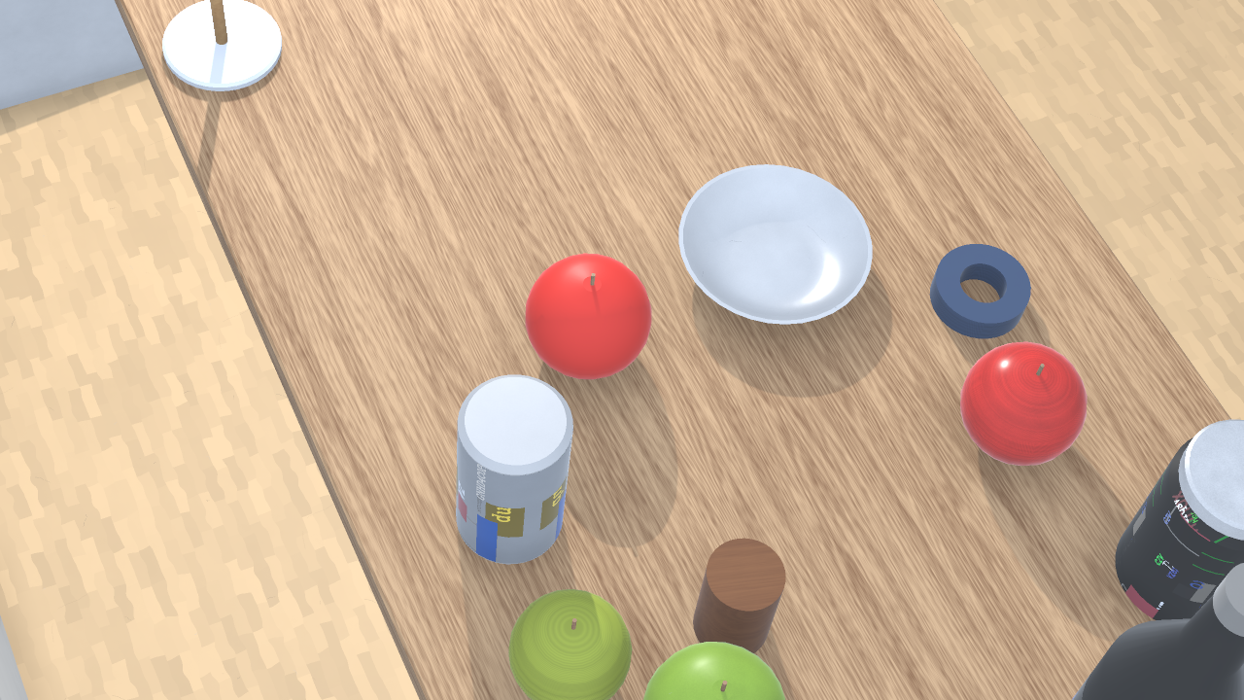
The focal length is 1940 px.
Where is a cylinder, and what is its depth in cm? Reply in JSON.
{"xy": [740, 594], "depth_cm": 111.1}
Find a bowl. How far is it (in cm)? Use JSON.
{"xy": [775, 244], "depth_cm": 132.6}
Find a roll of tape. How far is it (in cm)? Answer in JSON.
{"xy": [974, 311], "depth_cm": 129.1}
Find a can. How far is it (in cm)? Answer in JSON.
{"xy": [512, 468], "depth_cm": 108.4}
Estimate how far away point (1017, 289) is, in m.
1.30
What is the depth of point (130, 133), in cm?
250.0
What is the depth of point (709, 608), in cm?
112.6
